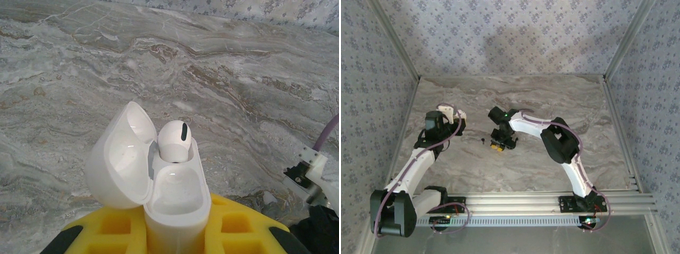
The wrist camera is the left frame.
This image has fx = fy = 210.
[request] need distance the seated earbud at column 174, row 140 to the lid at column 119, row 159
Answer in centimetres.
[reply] about 2.4 cm
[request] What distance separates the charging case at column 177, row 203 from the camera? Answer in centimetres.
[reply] about 6.4 cm
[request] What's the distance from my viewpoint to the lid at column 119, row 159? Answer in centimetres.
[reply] about 6.2 cm
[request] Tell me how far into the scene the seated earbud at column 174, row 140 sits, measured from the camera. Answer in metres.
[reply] about 0.078 m
